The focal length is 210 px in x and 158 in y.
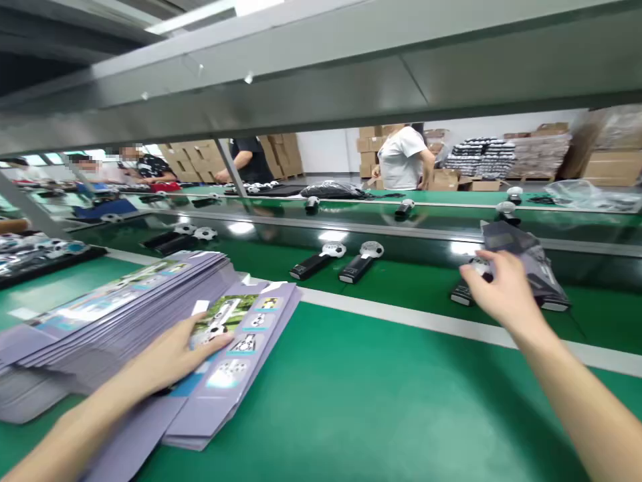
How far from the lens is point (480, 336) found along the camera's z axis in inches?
10.90

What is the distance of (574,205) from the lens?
73.3 centimetres

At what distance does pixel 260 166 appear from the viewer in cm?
209.6

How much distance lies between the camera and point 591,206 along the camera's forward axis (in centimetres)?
69.9

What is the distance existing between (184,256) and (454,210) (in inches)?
43.75

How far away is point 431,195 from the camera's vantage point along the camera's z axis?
131.2 centimetres

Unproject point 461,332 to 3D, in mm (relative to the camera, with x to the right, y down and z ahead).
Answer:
(216, 187, 290)

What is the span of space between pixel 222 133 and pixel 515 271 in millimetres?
1630

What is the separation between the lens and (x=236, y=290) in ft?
1.585

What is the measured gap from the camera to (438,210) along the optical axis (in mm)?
1094

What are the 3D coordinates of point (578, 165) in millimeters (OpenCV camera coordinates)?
(6086, -2390, 3819)

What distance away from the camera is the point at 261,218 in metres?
1.599

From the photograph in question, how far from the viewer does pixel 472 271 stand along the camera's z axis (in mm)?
251

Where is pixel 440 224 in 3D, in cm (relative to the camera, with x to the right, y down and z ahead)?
(77.3, -14.1, 123.5)
